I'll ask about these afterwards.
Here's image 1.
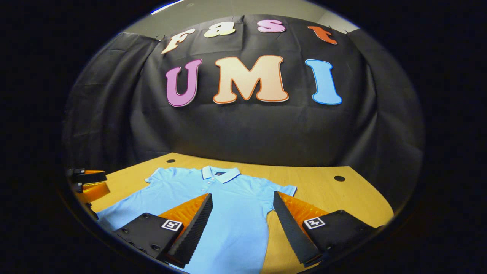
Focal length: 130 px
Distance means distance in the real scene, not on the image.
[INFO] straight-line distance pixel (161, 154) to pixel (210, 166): 17.8 inches
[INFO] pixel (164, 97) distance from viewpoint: 23.8 inches
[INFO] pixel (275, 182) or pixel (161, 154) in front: pixel (275, 182)
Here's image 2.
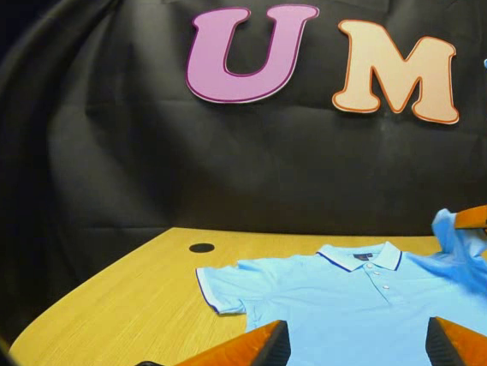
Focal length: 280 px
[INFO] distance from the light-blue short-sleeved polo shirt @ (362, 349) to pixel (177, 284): 11.0 inches
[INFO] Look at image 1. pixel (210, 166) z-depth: 21.4 inches
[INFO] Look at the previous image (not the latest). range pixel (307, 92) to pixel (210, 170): 24.1 inches
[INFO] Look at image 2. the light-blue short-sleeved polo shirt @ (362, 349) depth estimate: 8.0 inches
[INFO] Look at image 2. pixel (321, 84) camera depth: 23.1 inches
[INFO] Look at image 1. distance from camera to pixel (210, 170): 19.9 inches
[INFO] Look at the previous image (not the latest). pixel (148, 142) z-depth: 27.8 inches
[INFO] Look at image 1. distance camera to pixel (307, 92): 18.8 inches
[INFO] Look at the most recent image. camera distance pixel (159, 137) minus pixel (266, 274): 10.1 inches
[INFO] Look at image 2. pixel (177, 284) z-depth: 15.1 inches
